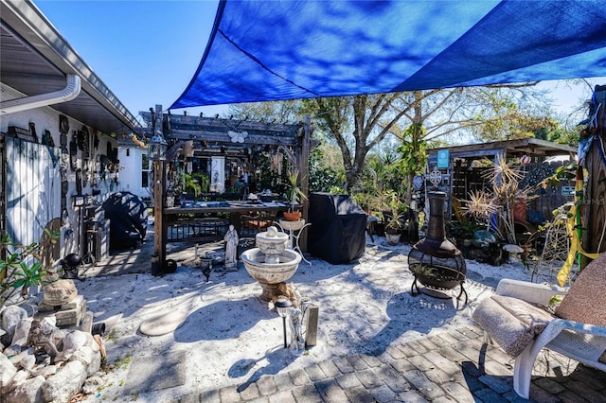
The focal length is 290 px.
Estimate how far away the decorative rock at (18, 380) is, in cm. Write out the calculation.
Edge pixels: (6, 389), (29, 372)
Real size ≈ 18.9 cm
Apparent size = √((29 - 6)² + (389 - 372)²) = 29 px
Depth = focal length · real size / apparent size = 290 · 18.9 / 29 = 189.0 cm
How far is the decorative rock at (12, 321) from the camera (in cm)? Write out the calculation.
Edge pixels: (23, 307), (1, 329)
Real size ≈ 25.5 cm
Apparent size = √((23 - 1)² + (329 - 307)²) = 31 px
Depth = focal length · real size / apparent size = 290 · 25.5 / 31 = 238.5 cm
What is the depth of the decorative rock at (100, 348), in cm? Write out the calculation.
Edge pixels: (94, 334), (105, 361)
Real size ≈ 25.6 cm
Apparent size = √((105 - 94)² + (361 - 334)²) = 29 px
Depth = focal length · real size / apparent size = 290 · 25.6 / 29 = 256.0 cm
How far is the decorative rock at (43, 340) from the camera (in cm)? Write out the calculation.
Edge pixels: (34, 319), (55, 357)
Real size ≈ 34.8 cm
Apparent size = √((55 - 34)² + (357 - 319)²) = 43 px
Depth = focal length · real size / apparent size = 290 · 34.8 / 43 = 234.7 cm
